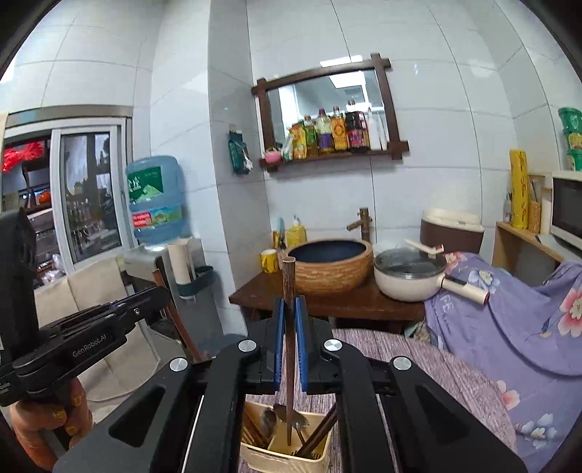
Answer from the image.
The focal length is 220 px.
Looking at the surface at (214, 130) and the surface at (305, 381), the one further back is the surface at (214, 130).
Along the optical axis, the surface at (254, 311) lies beyond the purple striped cloth at (451, 376) by 59.0 cm.
The purple striped cloth at (451, 376) lies at a distance from the surface at (214, 130) of about 116.4 cm.
